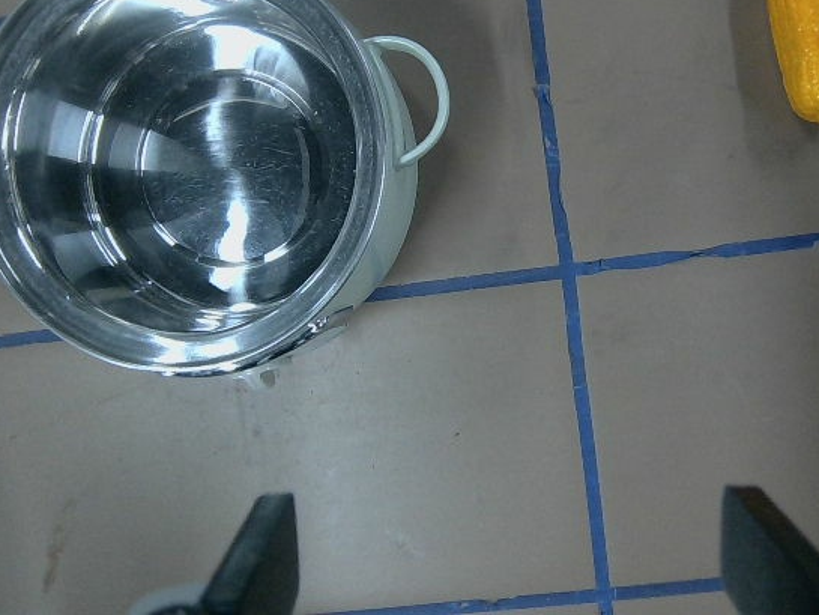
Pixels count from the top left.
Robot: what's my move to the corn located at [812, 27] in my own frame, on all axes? Right by 21.8 cm, up by 17.7 cm, forward by 30.2 cm.
